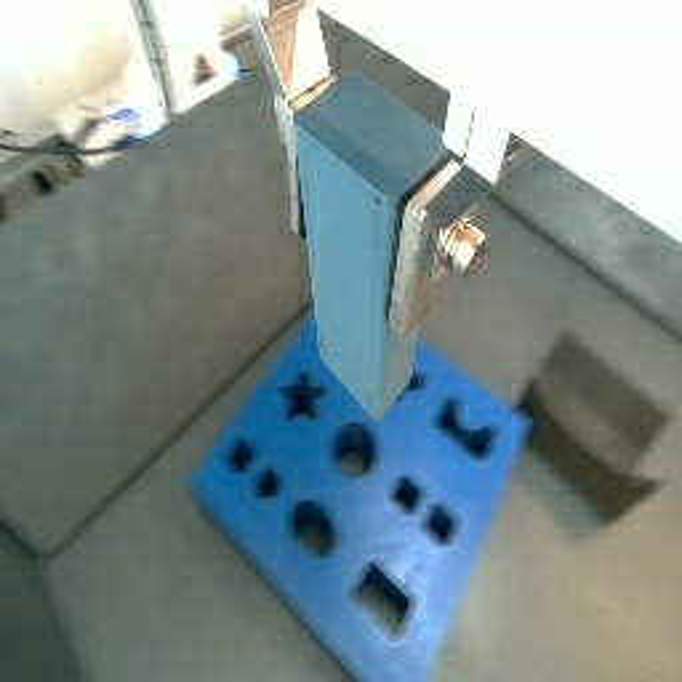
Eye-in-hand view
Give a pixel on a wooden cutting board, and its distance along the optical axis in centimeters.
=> no wooden cutting board visible
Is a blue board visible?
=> yes
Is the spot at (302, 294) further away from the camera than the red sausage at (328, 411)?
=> can't see any red sausage
